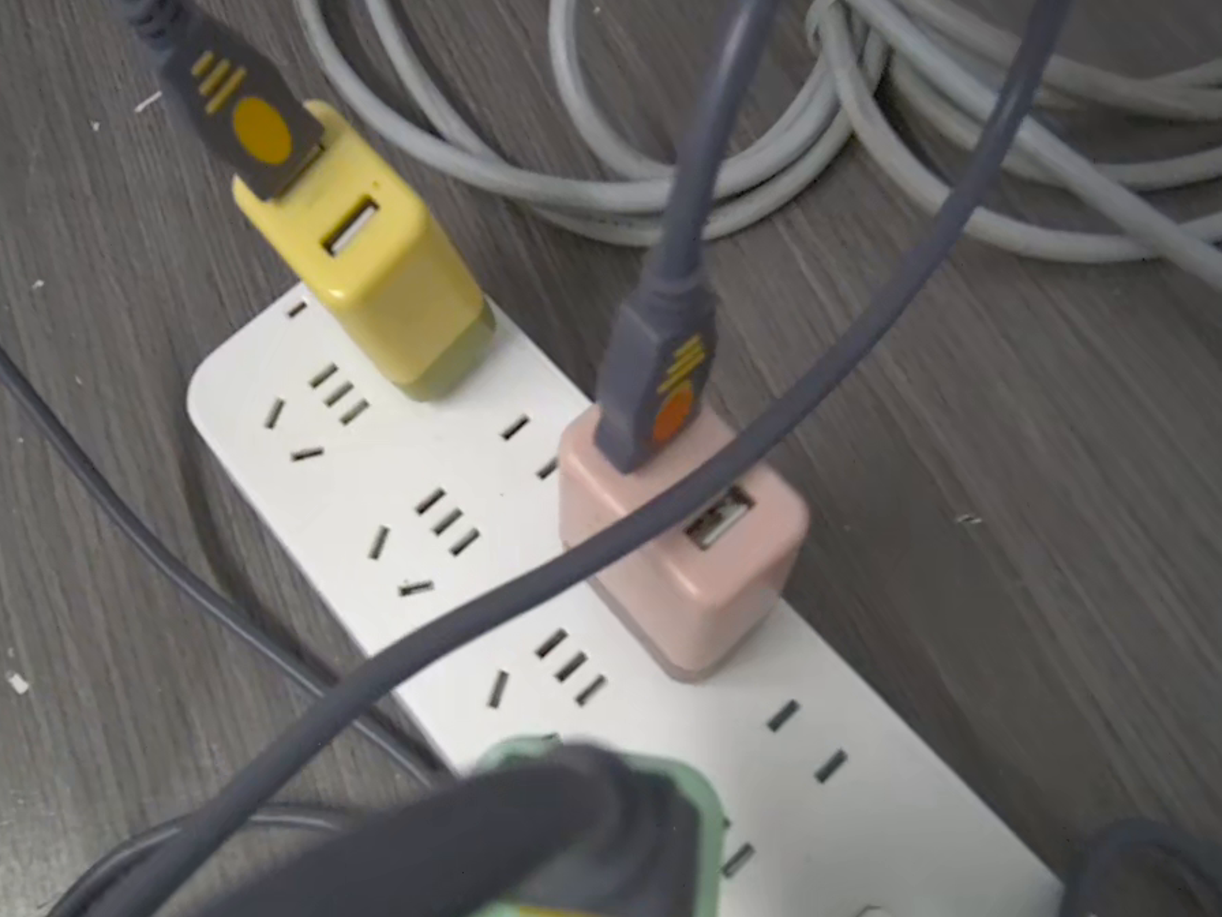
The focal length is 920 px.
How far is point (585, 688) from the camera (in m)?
0.19
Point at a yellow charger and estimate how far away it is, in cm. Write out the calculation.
Location: (348, 223)
Opposite edges: (318, 298), (425, 205)
Apparent size = √((425 − 318)² + (298 − 205)²) = 142 px
Physical size ≈ 2.5 cm
Distance from the camera = focal length × physical size ÷ apparent size = 920 × 2.5 ÷ 142 = 16.2 cm
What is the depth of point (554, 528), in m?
0.20
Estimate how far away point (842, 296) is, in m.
0.24
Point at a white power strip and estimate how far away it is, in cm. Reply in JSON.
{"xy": [884, 905], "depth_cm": 16.8}
